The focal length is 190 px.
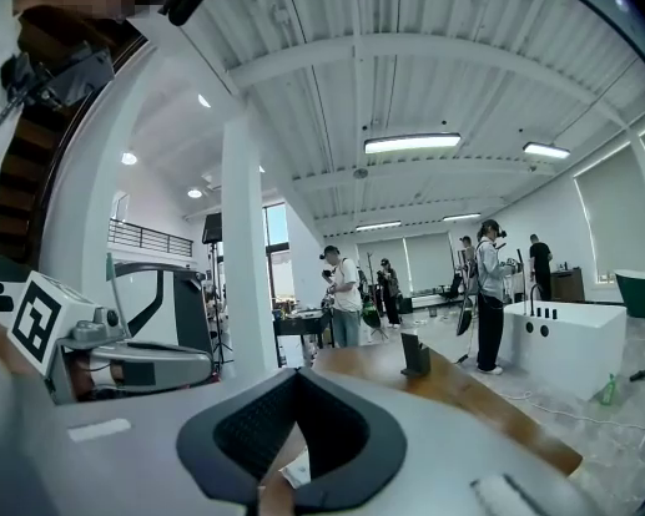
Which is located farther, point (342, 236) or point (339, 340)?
point (342, 236)

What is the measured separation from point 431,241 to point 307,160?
3.565 metres

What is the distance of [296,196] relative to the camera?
10.491ft

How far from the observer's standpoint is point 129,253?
424.8 cm

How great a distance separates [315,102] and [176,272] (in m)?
2.009

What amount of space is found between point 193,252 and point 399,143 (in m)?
7.645

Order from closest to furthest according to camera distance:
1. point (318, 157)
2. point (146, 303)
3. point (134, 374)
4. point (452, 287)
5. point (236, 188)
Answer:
1. point (134, 374)
2. point (146, 303)
3. point (236, 188)
4. point (318, 157)
5. point (452, 287)

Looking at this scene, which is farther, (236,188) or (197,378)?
(236,188)

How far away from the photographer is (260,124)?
1.603 m

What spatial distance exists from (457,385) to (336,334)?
1.981 m

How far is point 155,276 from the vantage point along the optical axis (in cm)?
83.3

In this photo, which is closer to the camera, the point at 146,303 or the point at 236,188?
the point at 146,303

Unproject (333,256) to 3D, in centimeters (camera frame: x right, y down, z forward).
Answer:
(15.0, -2.6, 249.0)

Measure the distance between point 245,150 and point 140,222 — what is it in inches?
245.35

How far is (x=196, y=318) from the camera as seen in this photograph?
3.442 feet

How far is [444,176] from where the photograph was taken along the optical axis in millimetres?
3155

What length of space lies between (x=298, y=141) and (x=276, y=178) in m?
0.557

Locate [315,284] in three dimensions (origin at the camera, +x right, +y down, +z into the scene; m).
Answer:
(-0.178, 0.659, 4.586)

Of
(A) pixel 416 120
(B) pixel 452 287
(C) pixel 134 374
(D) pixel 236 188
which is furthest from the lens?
(B) pixel 452 287

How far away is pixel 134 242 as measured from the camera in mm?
4493

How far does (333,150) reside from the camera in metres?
2.441

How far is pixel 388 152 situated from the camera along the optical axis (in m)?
2.588

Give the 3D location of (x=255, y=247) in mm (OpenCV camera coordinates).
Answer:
(-443, -75, 1190)
